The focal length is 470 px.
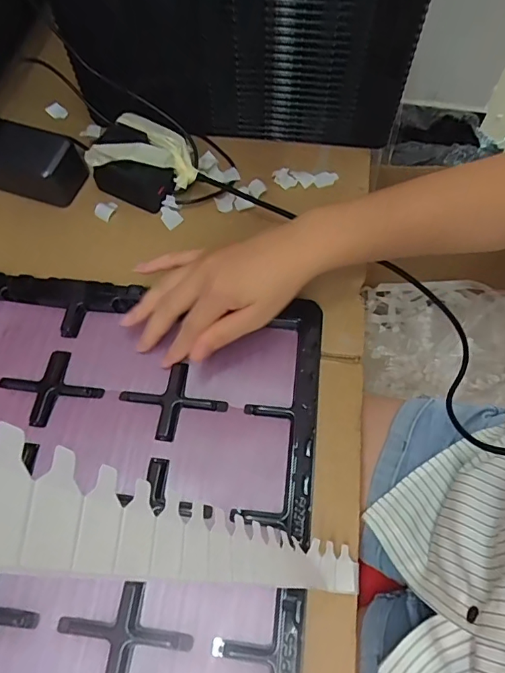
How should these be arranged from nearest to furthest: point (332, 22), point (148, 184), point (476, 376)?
point (332, 22)
point (148, 184)
point (476, 376)

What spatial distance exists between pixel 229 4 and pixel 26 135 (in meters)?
0.226

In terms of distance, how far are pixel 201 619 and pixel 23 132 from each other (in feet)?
1.495

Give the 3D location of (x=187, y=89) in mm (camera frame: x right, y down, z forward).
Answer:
(-66, -251, 475)

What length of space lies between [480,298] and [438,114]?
0.646 meters

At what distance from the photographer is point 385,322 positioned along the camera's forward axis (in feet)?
3.668

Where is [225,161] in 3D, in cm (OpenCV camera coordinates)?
(-2.9, -18.8, 50.2)

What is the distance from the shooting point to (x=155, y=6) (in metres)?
0.411

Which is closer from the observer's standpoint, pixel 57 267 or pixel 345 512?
pixel 345 512

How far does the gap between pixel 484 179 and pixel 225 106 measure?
0.268 m

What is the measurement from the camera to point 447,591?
386mm

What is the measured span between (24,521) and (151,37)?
46.1cm

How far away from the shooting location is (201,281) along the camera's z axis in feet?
1.184

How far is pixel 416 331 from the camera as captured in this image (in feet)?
3.494

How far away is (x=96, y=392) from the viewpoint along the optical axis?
39.1 centimetres

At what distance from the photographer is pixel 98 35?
43.9cm

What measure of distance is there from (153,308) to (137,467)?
12.7 centimetres

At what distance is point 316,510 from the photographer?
0.351 metres

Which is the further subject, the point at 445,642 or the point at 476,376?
the point at 476,376

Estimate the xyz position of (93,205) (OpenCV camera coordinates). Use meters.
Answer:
(-0.162, -0.133, 0.478)

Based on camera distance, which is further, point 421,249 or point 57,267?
point 57,267

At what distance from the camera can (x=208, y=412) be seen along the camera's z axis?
0.382m

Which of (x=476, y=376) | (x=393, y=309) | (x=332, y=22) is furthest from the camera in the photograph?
(x=393, y=309)
